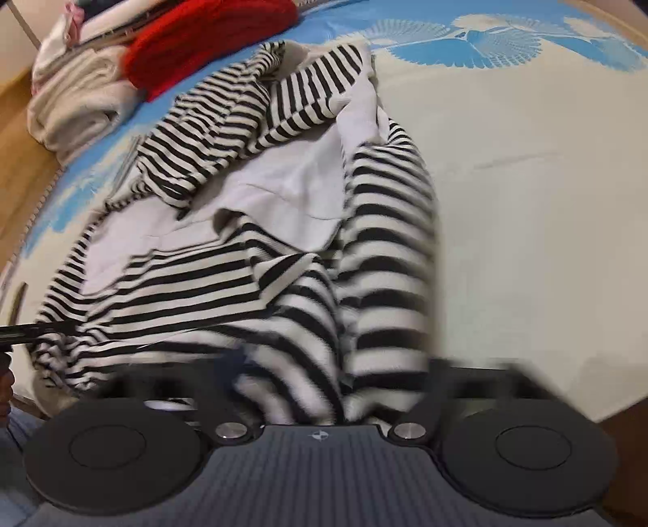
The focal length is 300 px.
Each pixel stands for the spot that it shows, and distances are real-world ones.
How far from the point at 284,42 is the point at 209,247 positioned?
382mm

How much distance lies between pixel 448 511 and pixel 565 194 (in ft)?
0.775

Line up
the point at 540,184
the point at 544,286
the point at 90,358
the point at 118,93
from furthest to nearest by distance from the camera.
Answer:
1. the point at 118,93
2. the point at 90,358
3. the point at 540,184
4. the point at 544,286

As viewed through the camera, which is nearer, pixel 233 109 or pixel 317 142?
pixel 317 142

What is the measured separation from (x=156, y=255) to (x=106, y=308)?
0.091 meters

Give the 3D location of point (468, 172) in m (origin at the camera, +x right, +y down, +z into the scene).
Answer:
(0.119, -0.080, 0.214)

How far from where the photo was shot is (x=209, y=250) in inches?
10.09

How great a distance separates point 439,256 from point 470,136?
0.136m

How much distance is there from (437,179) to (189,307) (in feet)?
0.743

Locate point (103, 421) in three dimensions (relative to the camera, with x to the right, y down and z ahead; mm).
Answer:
(-50, 35, 50)

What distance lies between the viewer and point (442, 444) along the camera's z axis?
52 mm

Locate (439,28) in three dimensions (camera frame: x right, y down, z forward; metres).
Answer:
(0.221, -0.450, 0.394)

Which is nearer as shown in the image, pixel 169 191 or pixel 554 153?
pixel 554 153

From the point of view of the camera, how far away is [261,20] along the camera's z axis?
2.179 ft

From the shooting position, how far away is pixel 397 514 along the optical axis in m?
0.036

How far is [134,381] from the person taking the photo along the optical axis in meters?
0.073

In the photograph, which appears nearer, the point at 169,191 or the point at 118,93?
the point at 169,191

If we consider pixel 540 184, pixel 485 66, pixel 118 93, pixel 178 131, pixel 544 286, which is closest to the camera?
pixel 544 286

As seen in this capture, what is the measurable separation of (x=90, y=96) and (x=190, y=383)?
123.5cm

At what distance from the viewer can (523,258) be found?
0.537 ft

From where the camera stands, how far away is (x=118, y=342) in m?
0.244

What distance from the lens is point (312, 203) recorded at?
23.3cm

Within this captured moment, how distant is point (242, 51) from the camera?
72.7cm
